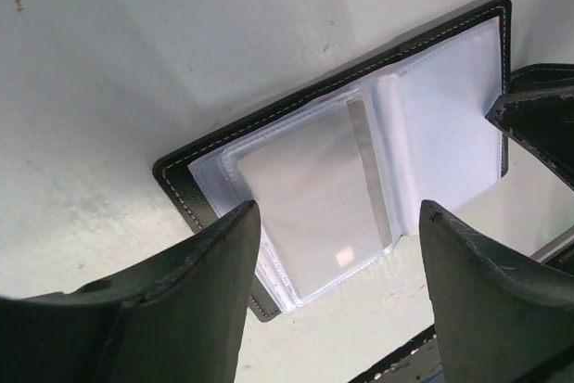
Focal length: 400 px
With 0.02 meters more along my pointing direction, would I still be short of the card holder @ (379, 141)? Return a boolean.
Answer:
true
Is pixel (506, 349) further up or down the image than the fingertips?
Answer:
down
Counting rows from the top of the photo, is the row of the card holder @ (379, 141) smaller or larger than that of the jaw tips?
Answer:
smaller
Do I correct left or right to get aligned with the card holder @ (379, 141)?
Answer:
right
